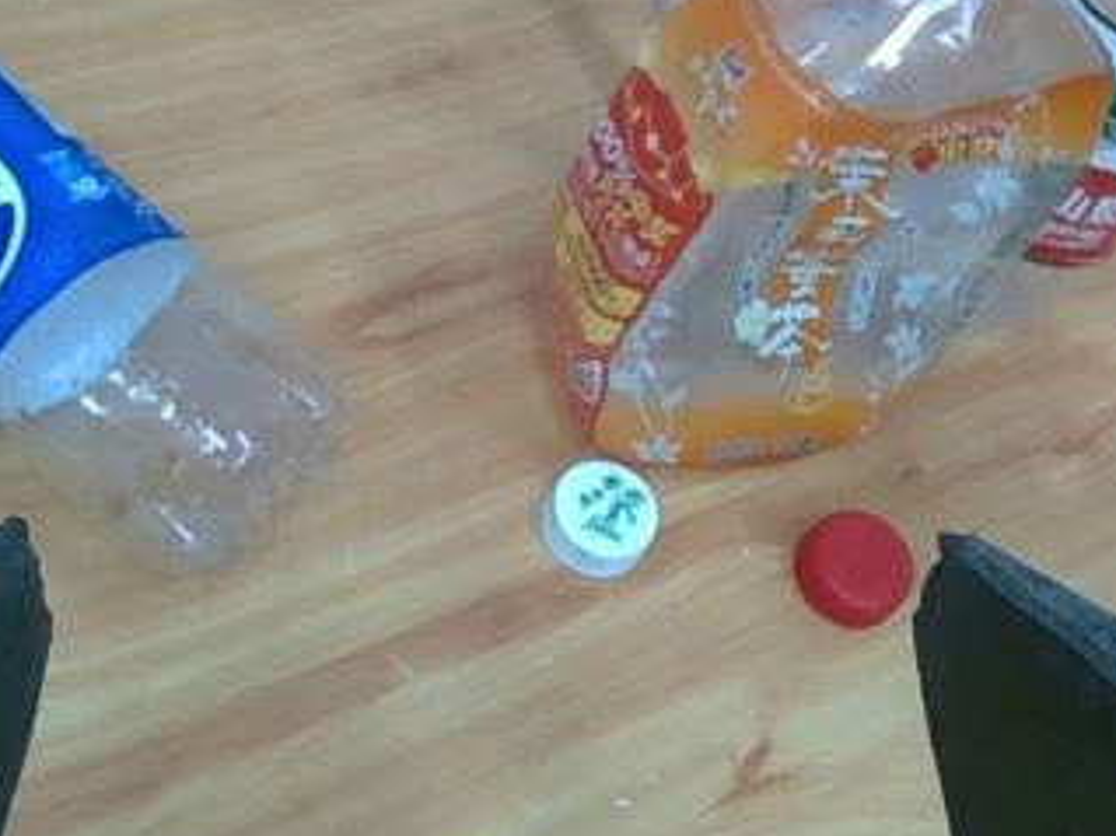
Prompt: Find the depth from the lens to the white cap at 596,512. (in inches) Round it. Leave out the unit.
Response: 16

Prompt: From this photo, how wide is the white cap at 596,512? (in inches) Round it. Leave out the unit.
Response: 1

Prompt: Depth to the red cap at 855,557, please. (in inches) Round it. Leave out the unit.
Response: 16

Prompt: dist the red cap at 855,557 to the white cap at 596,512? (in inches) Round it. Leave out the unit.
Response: 3

